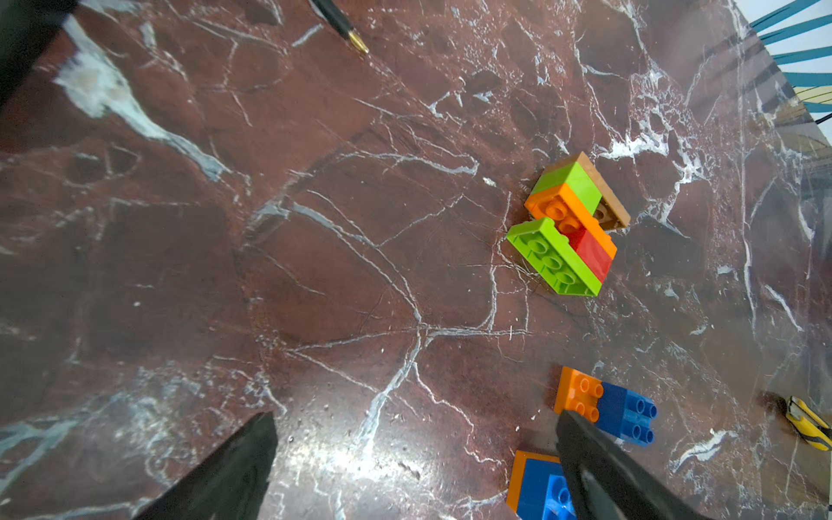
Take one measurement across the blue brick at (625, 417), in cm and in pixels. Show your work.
Real span: about 3.1 cm
Edge pixels: (619, 437), (633, 392)
Span in pixels = sqrt((633 - 619)^2 + (437 - 392)^2) = 47 px
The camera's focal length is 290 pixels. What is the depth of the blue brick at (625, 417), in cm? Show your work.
Depth = focal length * real span / span in pixels = 290 * 3.1 / 47 = 19.1 cm
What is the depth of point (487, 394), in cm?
19.1
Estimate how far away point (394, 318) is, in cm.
16.9
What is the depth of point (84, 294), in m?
0.12
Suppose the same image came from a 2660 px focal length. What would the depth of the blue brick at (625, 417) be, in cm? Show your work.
Depth = focal length * real span / span in pixels = 2660 * 3.1 / 47 = 175.4 cm
